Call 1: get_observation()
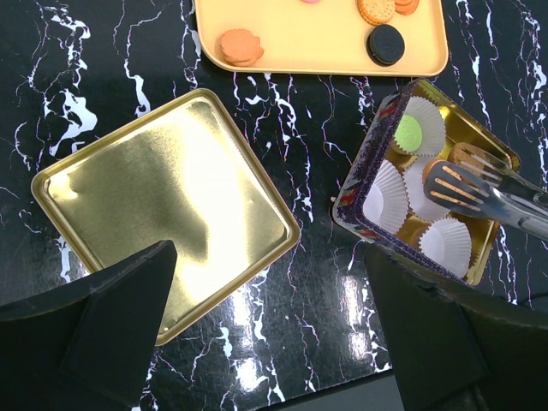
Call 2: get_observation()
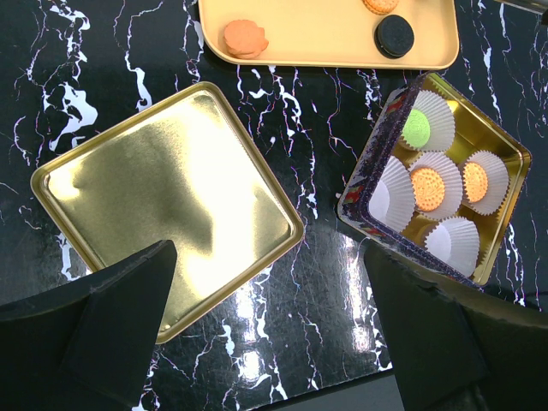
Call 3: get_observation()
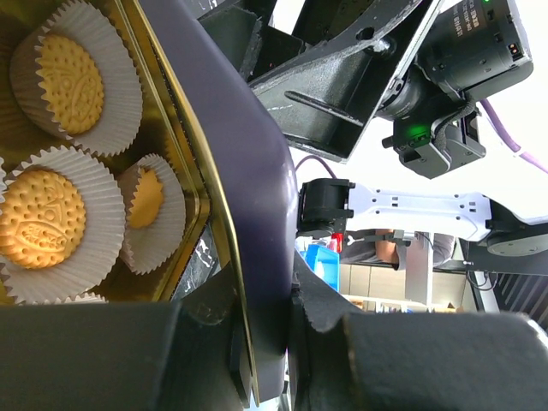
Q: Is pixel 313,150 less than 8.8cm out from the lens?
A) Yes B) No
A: B
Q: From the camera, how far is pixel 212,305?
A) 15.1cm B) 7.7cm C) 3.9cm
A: B
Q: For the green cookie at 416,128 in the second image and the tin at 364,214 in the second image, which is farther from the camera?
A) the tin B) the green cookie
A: B
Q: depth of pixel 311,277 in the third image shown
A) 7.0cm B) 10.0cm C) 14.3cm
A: B
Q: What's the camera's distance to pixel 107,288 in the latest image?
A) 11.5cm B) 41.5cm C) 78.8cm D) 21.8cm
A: D
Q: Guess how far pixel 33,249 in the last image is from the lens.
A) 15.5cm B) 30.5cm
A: A
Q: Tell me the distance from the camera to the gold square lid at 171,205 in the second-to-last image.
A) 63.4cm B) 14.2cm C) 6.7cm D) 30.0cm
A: D
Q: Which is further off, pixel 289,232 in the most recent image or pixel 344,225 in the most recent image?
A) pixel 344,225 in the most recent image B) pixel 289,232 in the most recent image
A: A
